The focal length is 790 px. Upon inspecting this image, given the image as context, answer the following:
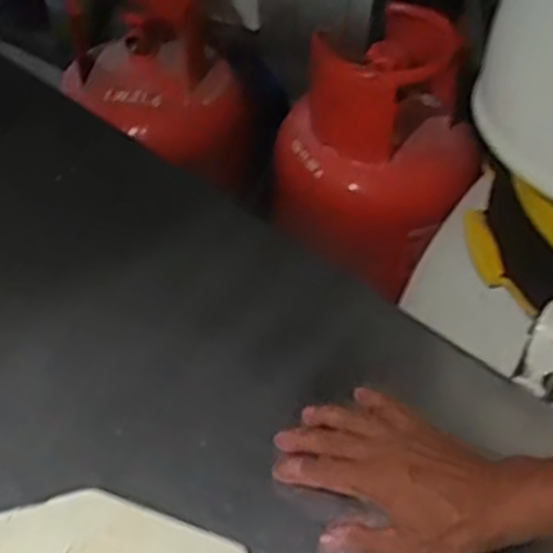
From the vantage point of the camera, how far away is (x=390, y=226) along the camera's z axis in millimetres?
1099

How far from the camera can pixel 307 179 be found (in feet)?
3.62

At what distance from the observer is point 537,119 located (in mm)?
617

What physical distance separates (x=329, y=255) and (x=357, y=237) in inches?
2.22

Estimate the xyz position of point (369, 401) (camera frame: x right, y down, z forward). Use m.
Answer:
(0.071, 0.094, 0.620)

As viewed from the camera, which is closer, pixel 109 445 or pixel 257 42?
pixel 109 445

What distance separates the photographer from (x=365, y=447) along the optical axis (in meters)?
0.57

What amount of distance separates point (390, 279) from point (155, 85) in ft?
1.44

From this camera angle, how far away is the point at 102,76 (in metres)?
1.13

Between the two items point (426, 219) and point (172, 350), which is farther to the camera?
point (426, 219)

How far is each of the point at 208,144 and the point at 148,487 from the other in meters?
0.63

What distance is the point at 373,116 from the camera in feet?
3.24

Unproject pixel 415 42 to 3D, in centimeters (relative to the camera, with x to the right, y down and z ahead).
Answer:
(18.1, -30.6, 101.9)

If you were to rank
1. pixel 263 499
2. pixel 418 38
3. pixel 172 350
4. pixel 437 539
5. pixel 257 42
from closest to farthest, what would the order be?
pixel 437 539 < pixel 263 499 < pixel 172 350 < pixel 418 38 < pixel 257 42

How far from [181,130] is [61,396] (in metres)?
0.56

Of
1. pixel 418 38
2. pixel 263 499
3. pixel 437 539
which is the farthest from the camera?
pixel 418 38

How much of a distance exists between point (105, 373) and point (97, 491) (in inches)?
4.66

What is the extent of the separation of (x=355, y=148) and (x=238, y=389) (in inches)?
19.10

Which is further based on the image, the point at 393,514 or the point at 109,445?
the point at 109,445

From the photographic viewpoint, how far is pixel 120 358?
0.68m

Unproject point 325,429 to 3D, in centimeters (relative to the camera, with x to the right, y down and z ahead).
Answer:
(3.6, 11.1, 59.9)

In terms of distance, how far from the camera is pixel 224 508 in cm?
57.8

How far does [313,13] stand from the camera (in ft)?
4.04
